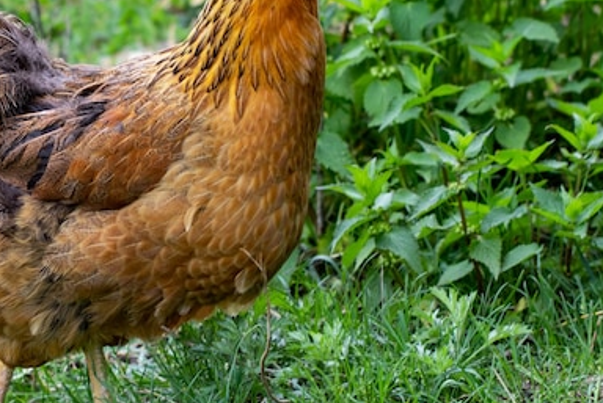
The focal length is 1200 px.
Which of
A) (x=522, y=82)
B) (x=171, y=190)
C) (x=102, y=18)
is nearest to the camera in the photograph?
(x=171, y=190)

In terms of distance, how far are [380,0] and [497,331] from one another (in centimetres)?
154

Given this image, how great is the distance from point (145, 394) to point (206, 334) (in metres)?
0.31

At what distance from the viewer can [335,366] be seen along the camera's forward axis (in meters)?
3.95

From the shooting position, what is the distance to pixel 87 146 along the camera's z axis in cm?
397

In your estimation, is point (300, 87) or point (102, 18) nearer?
point (300, 87)

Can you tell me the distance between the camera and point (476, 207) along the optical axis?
14.5ft

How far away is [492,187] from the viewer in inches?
197

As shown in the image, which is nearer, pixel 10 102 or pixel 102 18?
pixel 10 102

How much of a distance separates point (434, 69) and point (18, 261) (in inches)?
82.8

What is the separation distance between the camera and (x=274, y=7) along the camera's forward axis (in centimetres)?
388

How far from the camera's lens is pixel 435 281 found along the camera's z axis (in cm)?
458

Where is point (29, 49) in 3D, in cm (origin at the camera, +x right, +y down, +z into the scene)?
(-101, -56, 439)

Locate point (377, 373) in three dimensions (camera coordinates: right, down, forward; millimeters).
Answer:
(246, 561, 3926)

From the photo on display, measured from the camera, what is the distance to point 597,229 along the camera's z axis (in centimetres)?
459

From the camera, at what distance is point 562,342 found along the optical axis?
4.29 m

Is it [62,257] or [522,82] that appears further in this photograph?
[522,82]

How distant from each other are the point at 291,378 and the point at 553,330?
36.8 inches

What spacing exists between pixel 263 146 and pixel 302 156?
195 mm

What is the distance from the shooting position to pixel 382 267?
4588 millimetres

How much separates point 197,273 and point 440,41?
1.73 m

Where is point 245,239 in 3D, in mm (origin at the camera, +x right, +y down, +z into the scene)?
(-181, 122, 3893)

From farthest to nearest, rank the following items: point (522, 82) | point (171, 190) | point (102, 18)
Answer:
point (102, 18) > point (522, 82) > point (171, 190)
